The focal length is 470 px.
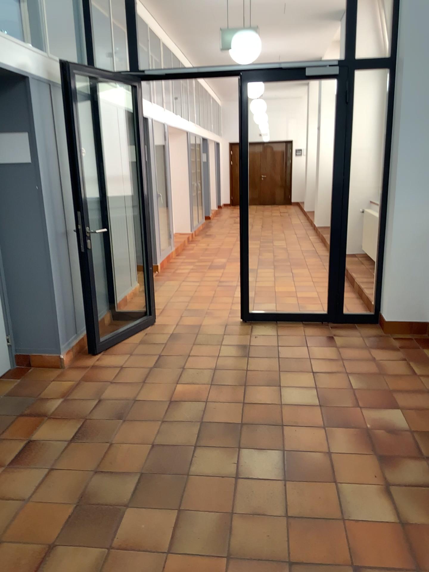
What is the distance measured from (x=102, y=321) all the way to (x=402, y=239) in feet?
9.09

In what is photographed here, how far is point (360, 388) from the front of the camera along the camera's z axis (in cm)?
322

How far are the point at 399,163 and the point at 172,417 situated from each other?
2.75 metres

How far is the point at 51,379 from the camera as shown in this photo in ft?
11.4

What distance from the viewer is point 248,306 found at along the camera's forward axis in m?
4.78

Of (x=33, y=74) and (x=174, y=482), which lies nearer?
(x=174, y=482)

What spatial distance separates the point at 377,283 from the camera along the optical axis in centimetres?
423

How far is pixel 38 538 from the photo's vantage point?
202cm

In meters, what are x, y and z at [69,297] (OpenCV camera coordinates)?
(-1.16, 0.14, 3.81)

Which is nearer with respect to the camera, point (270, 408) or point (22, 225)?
point (270, 408)

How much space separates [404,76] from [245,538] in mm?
3518

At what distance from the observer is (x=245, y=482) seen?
7.65ft

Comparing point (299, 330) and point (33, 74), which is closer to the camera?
point (33, 74)

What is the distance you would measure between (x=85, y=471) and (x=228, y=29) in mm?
3971

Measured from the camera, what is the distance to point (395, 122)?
3863 mm

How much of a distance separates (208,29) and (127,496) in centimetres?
413

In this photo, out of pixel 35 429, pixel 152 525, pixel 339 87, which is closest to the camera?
pixel 152 525

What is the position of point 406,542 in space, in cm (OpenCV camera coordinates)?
(80, 109, 195)

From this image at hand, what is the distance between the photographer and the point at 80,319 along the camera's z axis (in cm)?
395

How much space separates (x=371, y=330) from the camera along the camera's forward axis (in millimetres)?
4223

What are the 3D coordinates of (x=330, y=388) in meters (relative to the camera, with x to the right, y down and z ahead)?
(0.80, 0.74, 3.23)

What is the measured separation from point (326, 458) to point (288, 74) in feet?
10.3

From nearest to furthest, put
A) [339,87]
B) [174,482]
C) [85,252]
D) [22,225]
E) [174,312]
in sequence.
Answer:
[174,482], [22,225], [85,252], [339,87], [174,312]
